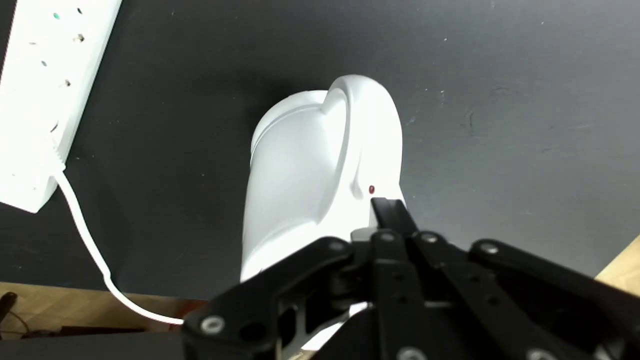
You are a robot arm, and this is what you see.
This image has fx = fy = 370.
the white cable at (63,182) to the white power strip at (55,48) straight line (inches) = 4.3
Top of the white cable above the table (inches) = 2.6
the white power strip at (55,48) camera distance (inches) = 11.1
